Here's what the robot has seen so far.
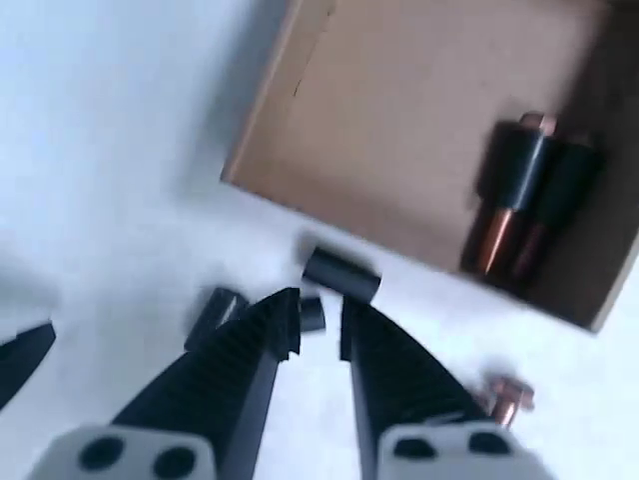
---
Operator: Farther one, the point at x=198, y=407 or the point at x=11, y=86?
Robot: The point at x=11, y=86 sits farther back.
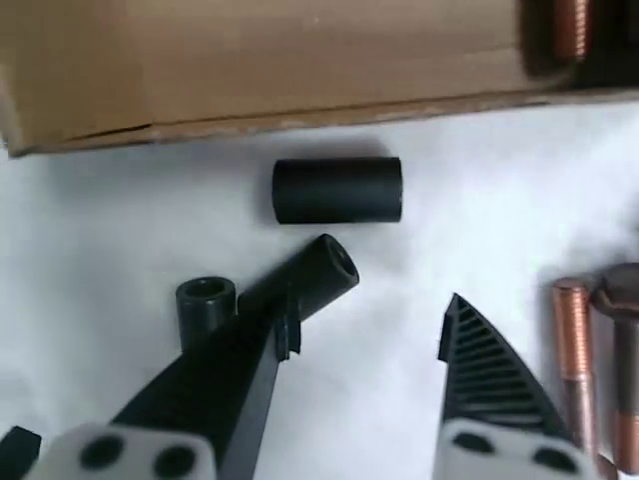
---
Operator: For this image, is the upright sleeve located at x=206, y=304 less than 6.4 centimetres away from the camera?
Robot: no
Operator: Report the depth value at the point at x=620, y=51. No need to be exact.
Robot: Maybe 12 centimetres.
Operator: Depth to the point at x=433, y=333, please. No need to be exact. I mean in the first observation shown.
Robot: Somewhere near 22 centimetres.
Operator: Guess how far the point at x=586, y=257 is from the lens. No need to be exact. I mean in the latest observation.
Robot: I'd say 14 centimetres.
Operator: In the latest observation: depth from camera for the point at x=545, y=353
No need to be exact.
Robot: Close to 15 centimetres.
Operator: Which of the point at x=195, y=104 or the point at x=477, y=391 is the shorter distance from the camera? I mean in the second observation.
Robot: The point at x=477, y=391, it seems.
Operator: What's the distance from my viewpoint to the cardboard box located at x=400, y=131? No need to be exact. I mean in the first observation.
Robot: Depth: 21 centimetres.
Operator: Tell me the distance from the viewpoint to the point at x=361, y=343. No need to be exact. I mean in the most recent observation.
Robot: It's about 15 centimetres away.
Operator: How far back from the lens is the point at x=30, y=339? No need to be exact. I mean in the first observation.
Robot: Estimated at 19 centimetres.
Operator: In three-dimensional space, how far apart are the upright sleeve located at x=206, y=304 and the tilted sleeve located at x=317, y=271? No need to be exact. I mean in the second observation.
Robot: Around 4 centimetres.
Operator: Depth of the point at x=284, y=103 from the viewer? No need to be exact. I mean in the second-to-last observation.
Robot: Roughly 20 centimetres from the viewpoint.
